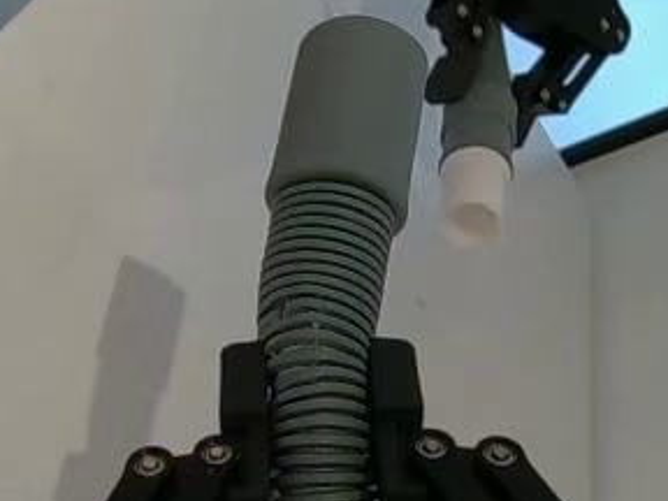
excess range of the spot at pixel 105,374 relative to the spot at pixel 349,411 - 0.14 m
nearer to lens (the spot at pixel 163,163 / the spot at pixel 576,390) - The spot at pixel 163,163
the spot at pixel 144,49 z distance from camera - 0.40 m
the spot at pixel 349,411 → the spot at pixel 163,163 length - 0.24 m
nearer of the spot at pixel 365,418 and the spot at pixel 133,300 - The spot at pixel 365,418
